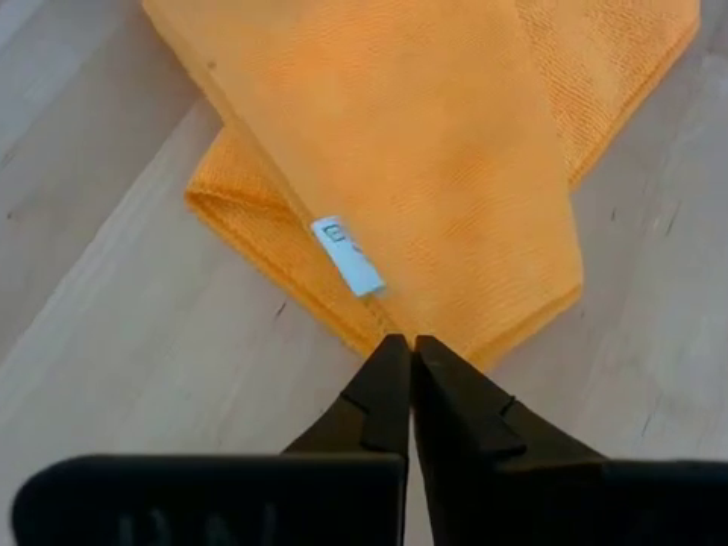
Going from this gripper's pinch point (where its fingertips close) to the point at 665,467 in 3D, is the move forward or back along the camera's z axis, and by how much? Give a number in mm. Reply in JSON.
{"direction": "back", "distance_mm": 75}

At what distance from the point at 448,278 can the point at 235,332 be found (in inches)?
2.97

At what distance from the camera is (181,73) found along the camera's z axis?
197mm

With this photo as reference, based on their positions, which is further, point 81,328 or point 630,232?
point 630,232

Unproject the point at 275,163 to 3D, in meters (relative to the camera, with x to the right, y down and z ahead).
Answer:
(-0.031, -0.038, 0.172)

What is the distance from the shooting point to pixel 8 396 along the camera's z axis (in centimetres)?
15.7

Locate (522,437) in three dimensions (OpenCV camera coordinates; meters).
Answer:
(0.020, 0.021, 0.062)

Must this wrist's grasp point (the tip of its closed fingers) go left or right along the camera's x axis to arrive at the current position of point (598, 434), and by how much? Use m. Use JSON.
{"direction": "right", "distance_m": 0.072}

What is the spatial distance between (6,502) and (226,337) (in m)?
0.081

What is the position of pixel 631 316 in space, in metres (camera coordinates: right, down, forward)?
(0.102, 0.016, 0.186)

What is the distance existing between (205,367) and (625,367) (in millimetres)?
151

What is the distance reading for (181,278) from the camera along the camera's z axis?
0.571 feet

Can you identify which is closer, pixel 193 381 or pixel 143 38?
pixel 193 381

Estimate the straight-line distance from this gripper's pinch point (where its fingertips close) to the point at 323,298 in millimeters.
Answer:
66

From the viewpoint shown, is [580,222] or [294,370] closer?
[294,370]

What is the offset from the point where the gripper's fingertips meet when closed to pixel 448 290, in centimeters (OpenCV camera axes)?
(1.8, -1.4, 5.6)

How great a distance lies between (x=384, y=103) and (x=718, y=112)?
154 millimetres

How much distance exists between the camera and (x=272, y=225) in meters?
0.179

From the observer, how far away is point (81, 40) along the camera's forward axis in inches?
7.76

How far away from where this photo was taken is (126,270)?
17.3 centimetres

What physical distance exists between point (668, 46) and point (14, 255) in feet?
0.912

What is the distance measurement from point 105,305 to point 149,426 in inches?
1.76

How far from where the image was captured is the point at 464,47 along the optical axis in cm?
20.1

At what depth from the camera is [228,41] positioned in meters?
0.189

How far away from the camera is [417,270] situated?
0.167m
